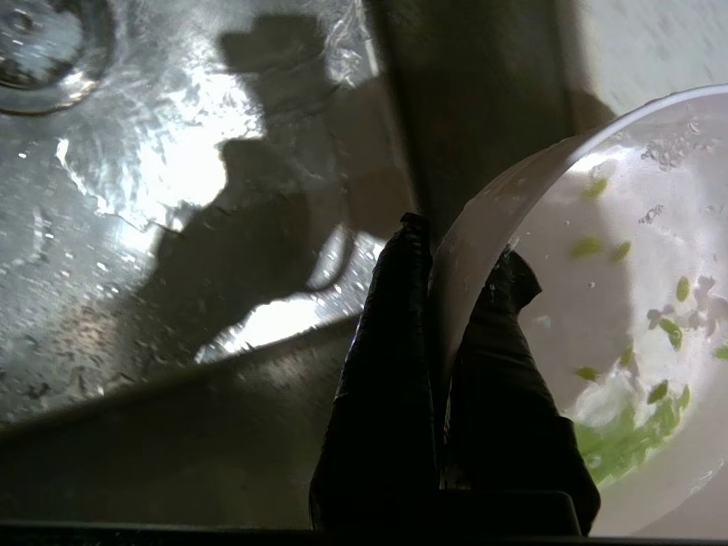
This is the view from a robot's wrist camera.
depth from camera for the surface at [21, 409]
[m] Maybe 0.366 m.
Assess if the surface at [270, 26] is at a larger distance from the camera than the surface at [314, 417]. No.
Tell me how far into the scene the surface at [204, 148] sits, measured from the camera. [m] Estimated at 0.350 m.
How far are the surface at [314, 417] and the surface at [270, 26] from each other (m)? Somewhere around 0.293 m.
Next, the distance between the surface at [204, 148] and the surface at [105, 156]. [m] Approximately 0.064 m.
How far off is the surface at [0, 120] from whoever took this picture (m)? Close to 0.323 m.
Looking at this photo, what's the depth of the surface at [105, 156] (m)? Roughly 0.339 m.
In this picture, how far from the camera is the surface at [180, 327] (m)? It's about 0.377 m away.
